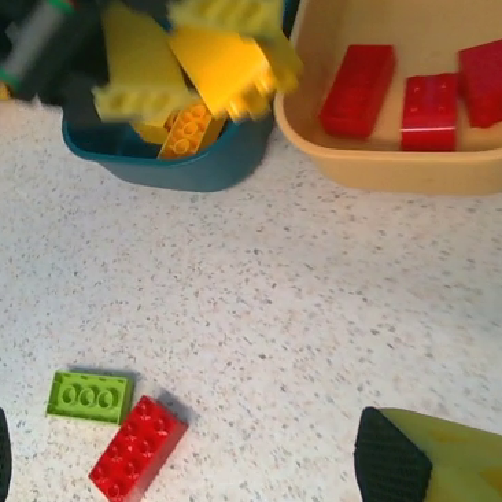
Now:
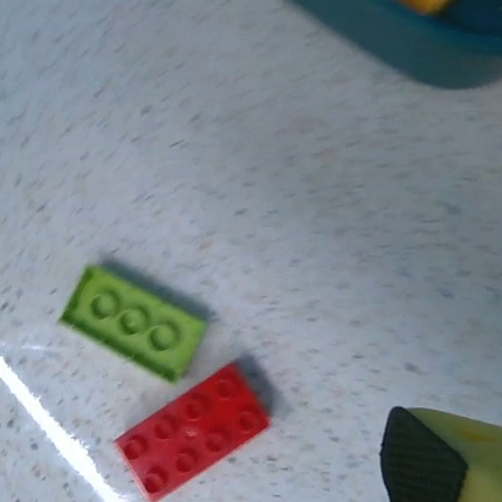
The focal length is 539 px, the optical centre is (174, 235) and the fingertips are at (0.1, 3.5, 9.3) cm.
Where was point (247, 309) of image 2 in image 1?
[157, 363]
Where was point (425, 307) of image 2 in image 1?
[259, 315]
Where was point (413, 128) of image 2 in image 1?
[220, 217]
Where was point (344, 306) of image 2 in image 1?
[212, 336]
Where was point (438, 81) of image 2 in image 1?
[223, 186]
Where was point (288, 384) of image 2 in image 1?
[193, 400]
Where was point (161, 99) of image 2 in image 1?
[82, 263]
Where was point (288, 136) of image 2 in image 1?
[155, 252]
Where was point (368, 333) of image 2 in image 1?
[230, 346]
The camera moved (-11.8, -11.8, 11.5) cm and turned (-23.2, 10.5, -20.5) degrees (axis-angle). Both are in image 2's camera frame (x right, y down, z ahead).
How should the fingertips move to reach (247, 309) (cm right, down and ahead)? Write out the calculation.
Match in image 1: (157, 363)
Lens distortion: small
Without the rotation = (157, 363) rotated by (23.2, -10.5, 20.5) degrees = (52, 113)
Parallax in y = 113 - 309 = -196 px
Pixels from centre = 113 - 235 = -122 px
Depth = (focal length * move down - pixels from centre * move ahead) / parallax = (539 * (-11.8) - (-122) * 11.5) / (-196) = (-6360.2 - (-1403)) / (-196) = -4957.2 / (-196) = 25.3 cm
Right of the camera = (x - centre x) * depth / focal length = (247 - 174) * 25.3 / 539 = 3.4 cm
Down from the camera = (y - centre y) * depth / focal length = (309 - 235) * 25.3 / 539 = 3.5 cm
From the fingertips = (right, down, depth) - fingertips = (3.4, 3.5, 25.3) - (0.1, 3.5, 9.3) = (3.3, 0.0, 16.0) cm
Between the fingers? no
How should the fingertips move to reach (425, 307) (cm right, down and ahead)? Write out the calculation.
Match in image 1: (259, 315)
Lens distortion: small
Without the rotation = (259, 315) rotated by (23.2, -10.5, 20.5) degrees = (167, 105)
Parallax in x = 167 - 425 = -258 px
Pixels from centre = 167 - 174 = -7 px
Depth = (focal length * move right - pixels from centre * move ahead) / parallax = (539 * (-11.8) - (-7) * 11.5) / (-258) = (-6360.2 - (-80.5)) / (-258) = -6279.7 / (-258) = 24.3 cm
Right of the camera = (x - centre x) * depth / focal length = (425 - 174) * 24.3 / 539 = 11.3 cm
Down from the camera = (y - centre y) * depth / focal length = (307 - 235) * 24.3 / 539 = 3.2 cm
From the fingertips = (right, down, depth) - fingertips = (11.3, 3.2, 24.3) - (0.1, 3.5, 9.3) = (11.2, -0.3, 15.0) cm
Between the fingers? no
